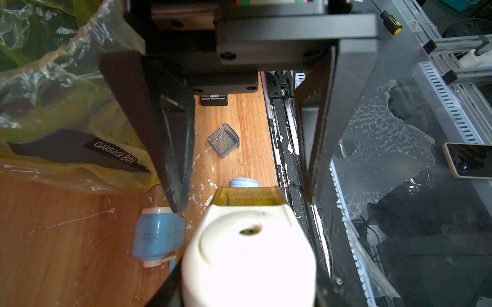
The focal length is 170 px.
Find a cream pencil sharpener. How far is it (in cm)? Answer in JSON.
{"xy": [247, 252], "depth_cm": 5.7}
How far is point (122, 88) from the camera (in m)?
0.07
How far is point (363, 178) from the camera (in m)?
0.38
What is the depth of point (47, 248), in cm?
32.3
